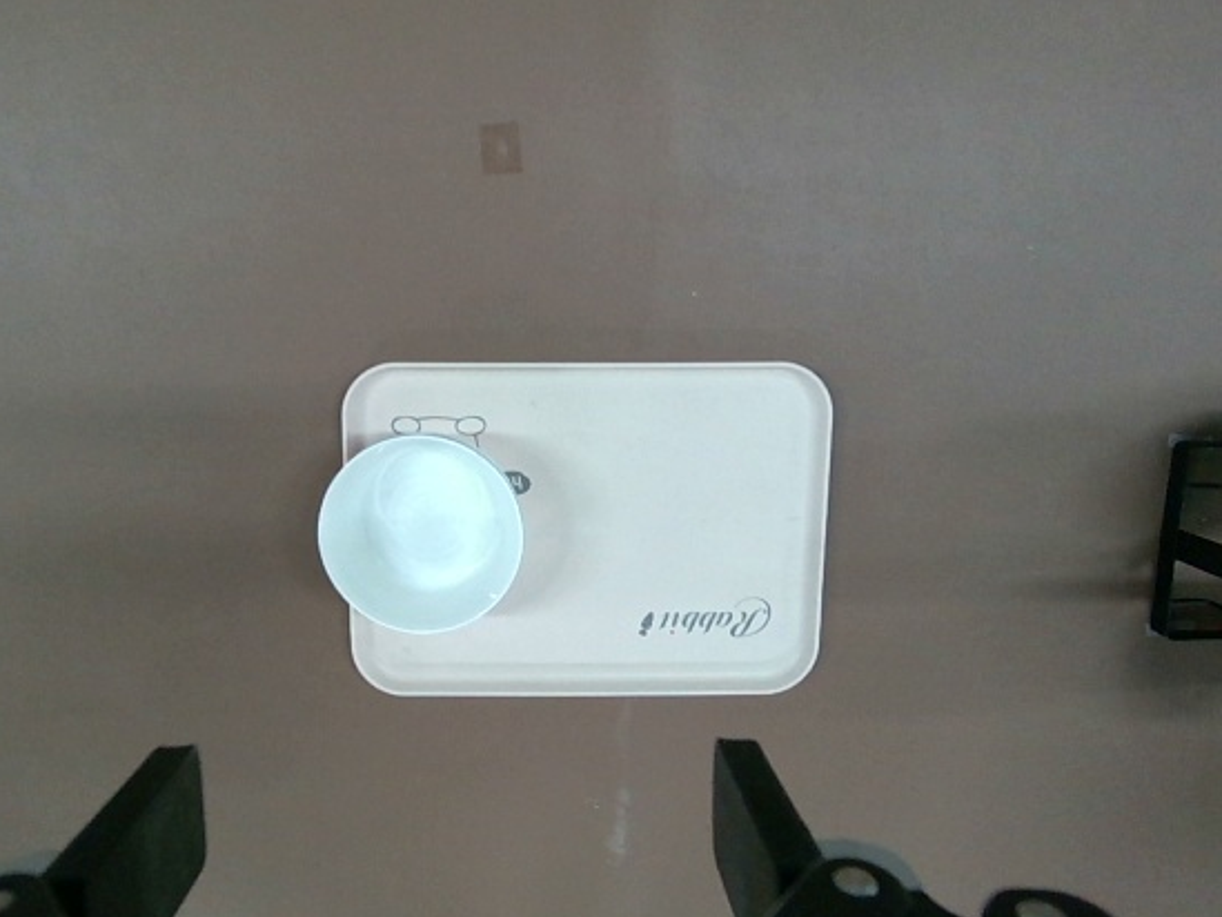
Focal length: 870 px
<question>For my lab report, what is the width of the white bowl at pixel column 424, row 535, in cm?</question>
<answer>11.8 cm</answer>
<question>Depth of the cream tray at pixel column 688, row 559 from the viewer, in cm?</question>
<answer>56.2 cm</answer>
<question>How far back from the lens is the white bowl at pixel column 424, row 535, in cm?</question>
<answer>54.4 cm</answer>
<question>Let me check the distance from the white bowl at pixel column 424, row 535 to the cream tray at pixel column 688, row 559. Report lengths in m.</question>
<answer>0.172 m</answer>
